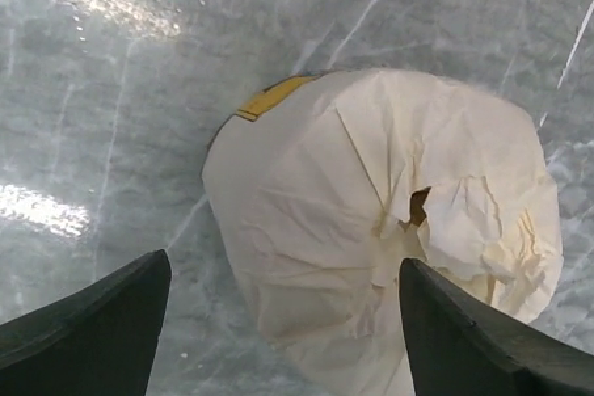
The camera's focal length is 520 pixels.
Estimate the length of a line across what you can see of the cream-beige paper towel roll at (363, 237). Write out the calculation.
Actual size ~ 10.5 cm
Opposite edges: (239, 282), (546, 171)
Size in pixels = sqrt((546 - 239)**2 + (282 - 171)**2) = 326 px
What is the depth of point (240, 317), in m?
0.278
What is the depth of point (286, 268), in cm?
15.1
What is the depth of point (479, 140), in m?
0.154
